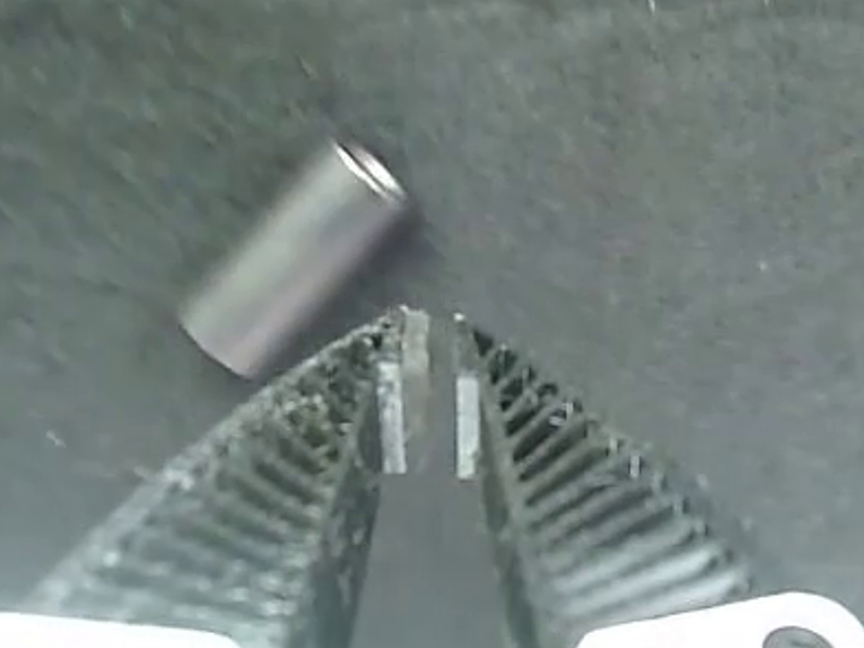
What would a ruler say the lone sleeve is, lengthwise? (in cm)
4.0
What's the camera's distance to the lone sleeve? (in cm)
14.7
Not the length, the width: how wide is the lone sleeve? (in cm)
1.6
